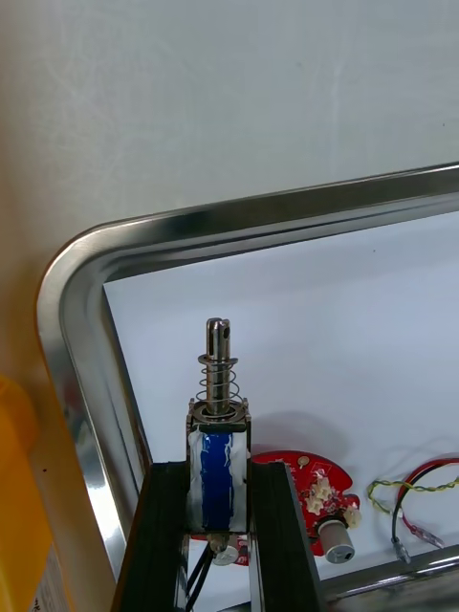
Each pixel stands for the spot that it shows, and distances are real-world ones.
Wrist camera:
[request] What's the length of the vector from point (337, 521) to point (26, 32)? Round it.
[reply] 28 centimeters
[request] If you measured straight from point (419, 306) to point (210, 132) with a ruler, what would you get? Round it.
[reply] 14 centimeters
[request] I want to know how far point (210, 132) is from the camera. Round it.
[reply] 17 centimeters
[request] distance point (333, 84) and point (319, 291)
Round it.
[reply] 9 centimeters
